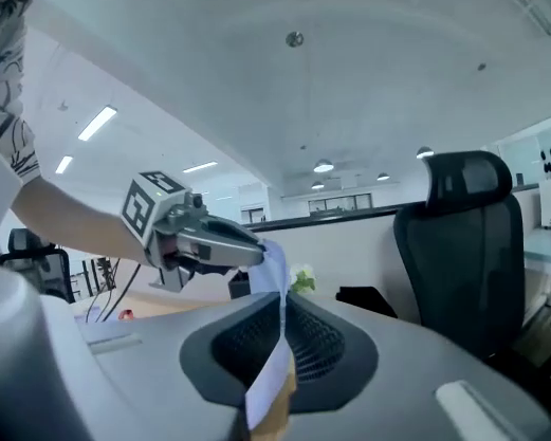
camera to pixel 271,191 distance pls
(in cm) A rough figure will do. It's about 556 cm away.
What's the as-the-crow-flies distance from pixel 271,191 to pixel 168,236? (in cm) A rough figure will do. Around 549 cm, point to point.
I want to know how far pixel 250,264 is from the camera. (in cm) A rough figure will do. The depth is 18 cm.
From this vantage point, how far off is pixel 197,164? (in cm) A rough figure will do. The depth is 521 cm.
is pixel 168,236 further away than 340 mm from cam No.
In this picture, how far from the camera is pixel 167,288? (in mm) It's roughly 197 mm from the lens.
